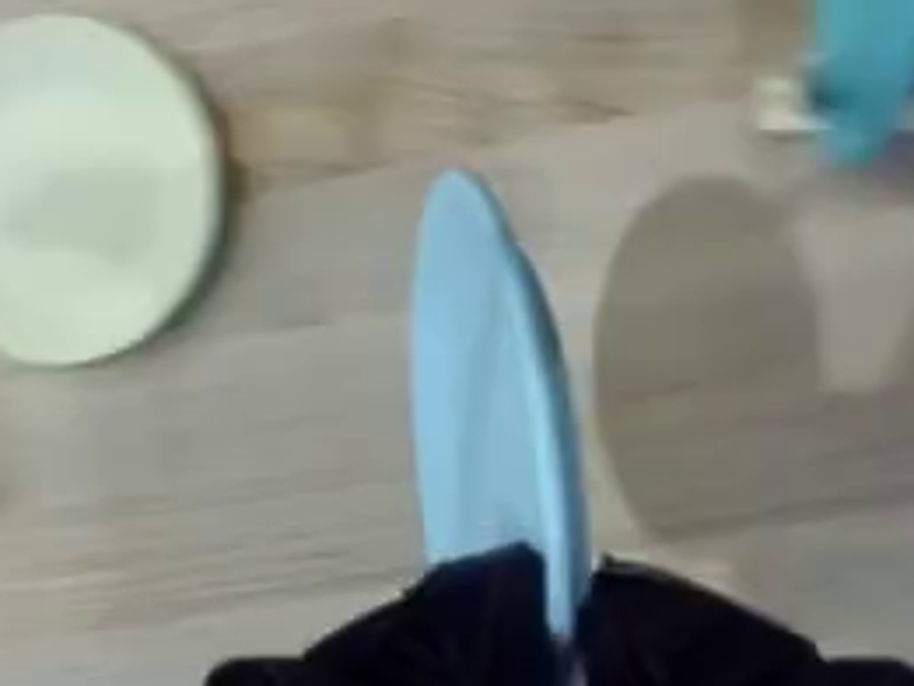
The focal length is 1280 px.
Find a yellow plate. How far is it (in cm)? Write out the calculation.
Location: (57, 152)
Edges: (59, 19), (59, 362)
Span in pixels = 362 - 19 = 343 px
Real span ≈ 11.3 cm
Distance from the camera = focal length * real span / span in pixels = 1280 * 11.3 / 343 = 42.2 cm
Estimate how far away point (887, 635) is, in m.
0.406
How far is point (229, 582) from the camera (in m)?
0.441
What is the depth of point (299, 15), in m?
0.416
